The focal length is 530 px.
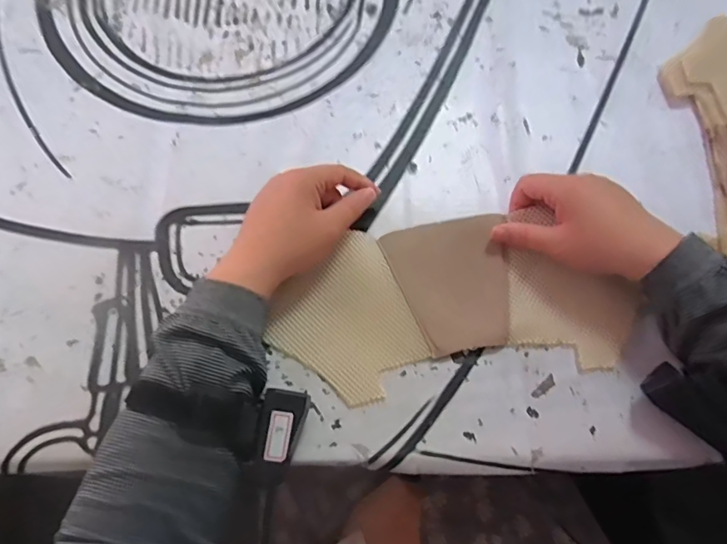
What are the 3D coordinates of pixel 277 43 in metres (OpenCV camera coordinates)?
(-0.088, -0.233, 0.566)

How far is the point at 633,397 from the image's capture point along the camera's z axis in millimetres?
409

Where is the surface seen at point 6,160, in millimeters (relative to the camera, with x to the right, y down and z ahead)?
(-336, -102, 514)

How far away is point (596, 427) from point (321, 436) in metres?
0.216

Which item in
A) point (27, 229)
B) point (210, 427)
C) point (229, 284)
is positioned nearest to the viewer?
point (210, 427)

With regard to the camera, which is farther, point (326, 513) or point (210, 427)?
point (326, 513)

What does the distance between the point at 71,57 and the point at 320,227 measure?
13.84 inches

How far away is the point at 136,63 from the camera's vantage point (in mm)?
560

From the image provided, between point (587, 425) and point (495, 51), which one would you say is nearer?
point (587, 425)

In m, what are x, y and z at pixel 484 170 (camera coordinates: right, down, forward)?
(0.114, -0.093, 0.501)

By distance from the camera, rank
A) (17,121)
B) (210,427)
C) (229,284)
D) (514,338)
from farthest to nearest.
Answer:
1. (17,121)
2. (514,338)
3. (229,284)
4. (210,427)

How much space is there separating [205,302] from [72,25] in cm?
39.4

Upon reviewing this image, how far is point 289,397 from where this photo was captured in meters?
0.381

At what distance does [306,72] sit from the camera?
550 millimetres

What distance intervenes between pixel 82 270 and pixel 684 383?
1.624 feet

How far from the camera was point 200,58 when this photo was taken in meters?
0.560

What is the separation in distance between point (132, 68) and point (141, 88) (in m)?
0.029

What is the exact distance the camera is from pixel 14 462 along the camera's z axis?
0.400 m

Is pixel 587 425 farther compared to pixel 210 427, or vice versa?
pixel 587 425

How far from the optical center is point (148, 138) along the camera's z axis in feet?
1.706

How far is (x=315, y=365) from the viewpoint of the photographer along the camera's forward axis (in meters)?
0.422

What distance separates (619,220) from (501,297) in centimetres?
10.8

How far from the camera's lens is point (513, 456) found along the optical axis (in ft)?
1.285
